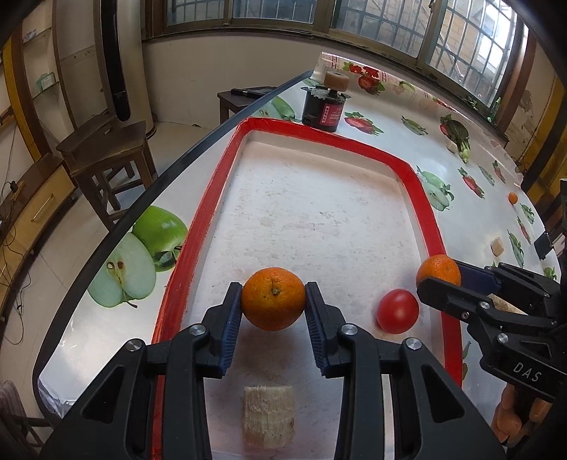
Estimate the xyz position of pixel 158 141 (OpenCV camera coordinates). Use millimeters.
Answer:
(-948, -757, 1530)

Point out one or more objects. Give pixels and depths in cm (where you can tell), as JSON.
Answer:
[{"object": "small orange fruit", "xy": [512, 197]}, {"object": "red-rimmed white tray", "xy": [421, 198], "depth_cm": 19.7}, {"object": "beige block", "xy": [268, 416], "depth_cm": 7.9}, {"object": "red tomato", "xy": [397, 311], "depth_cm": 12.1}]

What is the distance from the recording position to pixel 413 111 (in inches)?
17.36

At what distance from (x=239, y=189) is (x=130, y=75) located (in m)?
1.744

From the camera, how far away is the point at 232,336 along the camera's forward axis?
0.285ft

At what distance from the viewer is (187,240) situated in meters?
0.125

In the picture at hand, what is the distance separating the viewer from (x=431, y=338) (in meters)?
0.134

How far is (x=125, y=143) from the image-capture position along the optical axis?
2.370ft

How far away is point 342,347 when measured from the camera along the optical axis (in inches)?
2.87

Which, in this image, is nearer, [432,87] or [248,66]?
[432,87]

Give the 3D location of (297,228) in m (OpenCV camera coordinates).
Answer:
(0.020, -0.003, 0.177)

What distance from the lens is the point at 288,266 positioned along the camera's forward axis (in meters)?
0.157

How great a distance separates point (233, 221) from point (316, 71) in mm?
529

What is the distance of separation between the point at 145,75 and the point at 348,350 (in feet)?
6.576

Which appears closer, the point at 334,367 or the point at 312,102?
the point at 334,367

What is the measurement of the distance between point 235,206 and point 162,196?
63 millimetres

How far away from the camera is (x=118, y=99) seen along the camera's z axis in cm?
110.7
